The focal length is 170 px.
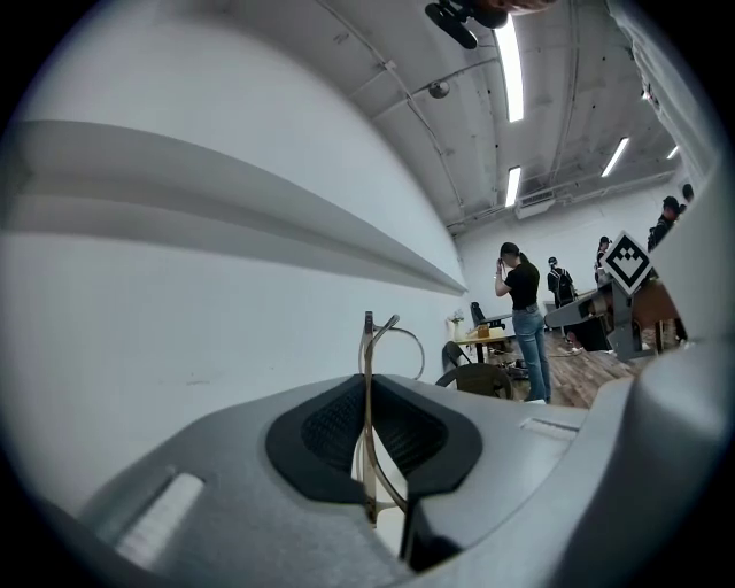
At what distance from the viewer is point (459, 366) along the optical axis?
3.944ft

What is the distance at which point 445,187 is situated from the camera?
267.6 centimetres

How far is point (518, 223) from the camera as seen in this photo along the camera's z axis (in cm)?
367.5

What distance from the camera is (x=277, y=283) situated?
1.517 ft

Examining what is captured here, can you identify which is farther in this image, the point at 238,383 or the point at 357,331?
the point at 357,331

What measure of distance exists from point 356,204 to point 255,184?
35.5cm

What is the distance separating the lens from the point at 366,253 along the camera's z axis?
88.5 centimetres

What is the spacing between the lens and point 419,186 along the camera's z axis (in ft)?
7.644

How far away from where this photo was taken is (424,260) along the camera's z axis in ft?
3.919

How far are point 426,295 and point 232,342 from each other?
1485 millimetres

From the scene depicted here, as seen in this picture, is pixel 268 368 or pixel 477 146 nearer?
pixel 268 368

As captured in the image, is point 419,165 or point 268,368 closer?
point 268,368

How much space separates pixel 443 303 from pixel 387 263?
1.339m

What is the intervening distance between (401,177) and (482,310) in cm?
427.1

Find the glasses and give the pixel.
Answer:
(368, 380)

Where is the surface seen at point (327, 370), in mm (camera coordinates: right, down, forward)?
(-126, 259, 521)

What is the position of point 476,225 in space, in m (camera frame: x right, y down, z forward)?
(3.158, -1.877, 4.363)

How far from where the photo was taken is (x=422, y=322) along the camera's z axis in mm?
1283
